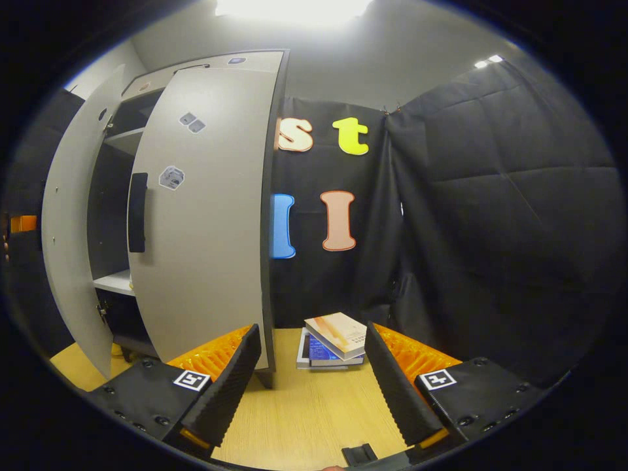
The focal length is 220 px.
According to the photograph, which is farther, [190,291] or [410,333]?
[410,333]

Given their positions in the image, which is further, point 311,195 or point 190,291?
point 311,195

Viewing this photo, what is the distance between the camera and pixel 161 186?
291 mm

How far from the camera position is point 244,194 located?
364 mm

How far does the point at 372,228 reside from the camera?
102.6 cm

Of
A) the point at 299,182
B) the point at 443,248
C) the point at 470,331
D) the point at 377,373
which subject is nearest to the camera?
the point at 377,373

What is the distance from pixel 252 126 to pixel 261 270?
32.7 centimetres

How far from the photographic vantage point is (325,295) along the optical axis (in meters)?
0.98

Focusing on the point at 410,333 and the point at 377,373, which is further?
the point at 410,333

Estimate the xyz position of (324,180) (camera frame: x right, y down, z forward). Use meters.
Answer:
(0.049, -0.302, 0.976)

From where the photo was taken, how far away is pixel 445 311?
0.64 metres

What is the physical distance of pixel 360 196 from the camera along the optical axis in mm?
1020

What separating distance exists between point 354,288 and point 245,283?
753 millimetres

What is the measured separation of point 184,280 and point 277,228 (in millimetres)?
590

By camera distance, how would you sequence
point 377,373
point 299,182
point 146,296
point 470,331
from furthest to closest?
point 299,182
point 470,331
point 146,296
point 377,373

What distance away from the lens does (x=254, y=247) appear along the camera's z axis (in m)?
0.38

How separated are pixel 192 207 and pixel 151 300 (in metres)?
0.22

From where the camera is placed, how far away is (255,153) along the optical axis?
1.195 feet

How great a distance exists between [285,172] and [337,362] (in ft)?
2.95

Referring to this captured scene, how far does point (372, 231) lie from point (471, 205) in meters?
0.54

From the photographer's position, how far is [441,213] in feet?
2.29

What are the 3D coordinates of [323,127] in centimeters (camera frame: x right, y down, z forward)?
(5.0, -66.0, 98.5)

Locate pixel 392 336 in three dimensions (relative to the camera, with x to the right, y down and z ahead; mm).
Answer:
(52, 75, 115)
